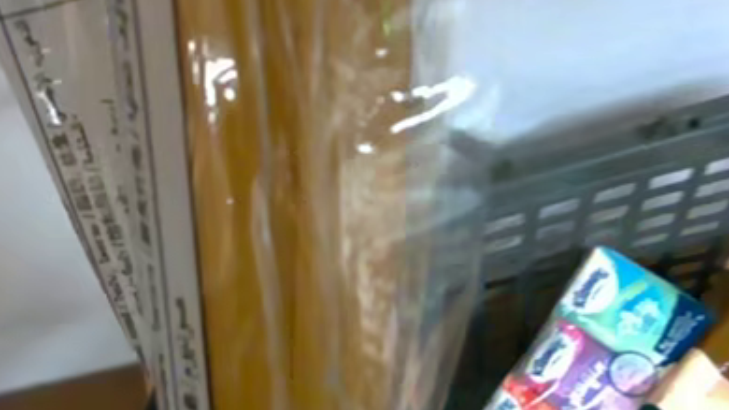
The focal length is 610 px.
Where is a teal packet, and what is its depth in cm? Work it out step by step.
Location: (636, 313)
Endpoints: (611, 349), (657, 276)
Apparent size = sqrt((657 - 611)^2 + (349 - 276)^2) = 86 px
True size ≈ 5.5 cm
Depth = focal length * true size / apparent size = 610 * 5.5 / 86 = 39.0 cm
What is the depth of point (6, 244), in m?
0.481
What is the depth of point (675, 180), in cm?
38.3
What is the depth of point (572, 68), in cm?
42.0
